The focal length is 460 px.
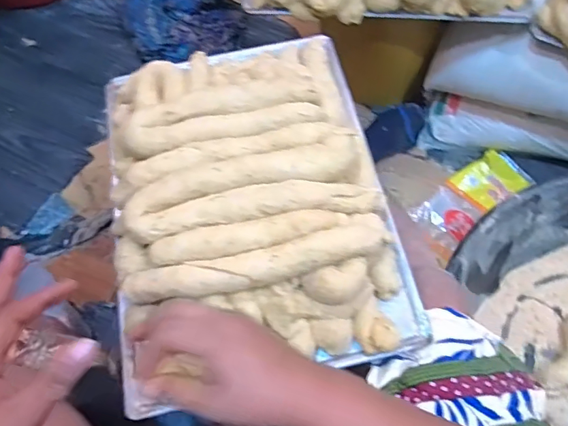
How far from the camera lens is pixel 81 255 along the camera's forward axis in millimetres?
952

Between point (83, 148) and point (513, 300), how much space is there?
888 millimetres

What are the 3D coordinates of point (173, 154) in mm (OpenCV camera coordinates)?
(-117, -63, 507)

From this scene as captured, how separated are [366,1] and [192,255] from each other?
1.556ft

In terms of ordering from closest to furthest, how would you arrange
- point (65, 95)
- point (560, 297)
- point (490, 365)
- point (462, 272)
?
1. point (490, 365)
2. point (462, 272)
3. point (560, 297)
4. point (65, 95)

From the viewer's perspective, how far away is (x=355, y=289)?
47.5 centimetres

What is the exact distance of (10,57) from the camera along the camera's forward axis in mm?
1163

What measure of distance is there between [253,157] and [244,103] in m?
0.080

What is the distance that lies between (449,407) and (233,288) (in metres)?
0.241

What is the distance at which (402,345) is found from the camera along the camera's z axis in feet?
1.616

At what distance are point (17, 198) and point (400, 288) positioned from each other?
84.8cm

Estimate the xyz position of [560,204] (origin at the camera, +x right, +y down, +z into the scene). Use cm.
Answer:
(45.6, -1.4, 73.4)

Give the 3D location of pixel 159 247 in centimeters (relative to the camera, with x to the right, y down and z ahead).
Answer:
(-12.4, 3.4, 48.3)

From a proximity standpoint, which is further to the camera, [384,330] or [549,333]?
[549,333]

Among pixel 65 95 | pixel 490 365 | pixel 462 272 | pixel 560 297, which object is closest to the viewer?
pixel 490 365

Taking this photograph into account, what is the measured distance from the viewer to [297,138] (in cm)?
50.7

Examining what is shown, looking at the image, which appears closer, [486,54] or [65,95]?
[486,54]

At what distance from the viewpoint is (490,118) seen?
872 mm

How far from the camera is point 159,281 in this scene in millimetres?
467

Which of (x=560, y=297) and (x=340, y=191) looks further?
(x=560, y=297)

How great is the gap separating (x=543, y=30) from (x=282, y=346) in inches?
24.99

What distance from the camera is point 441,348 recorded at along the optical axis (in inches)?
19.25

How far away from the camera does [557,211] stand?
75.0 centimetres
